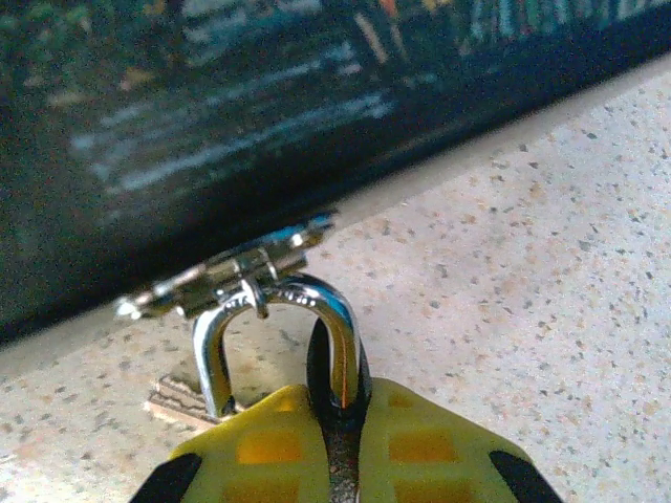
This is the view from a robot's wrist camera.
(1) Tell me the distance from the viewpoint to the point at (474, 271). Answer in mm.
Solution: 130 mm
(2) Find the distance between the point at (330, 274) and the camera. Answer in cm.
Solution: 12.0 cm
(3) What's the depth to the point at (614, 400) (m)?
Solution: 0.136 m
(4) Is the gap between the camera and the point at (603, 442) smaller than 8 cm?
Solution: no
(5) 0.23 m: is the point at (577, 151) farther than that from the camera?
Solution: no
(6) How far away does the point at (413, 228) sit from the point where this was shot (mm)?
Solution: 127 mm
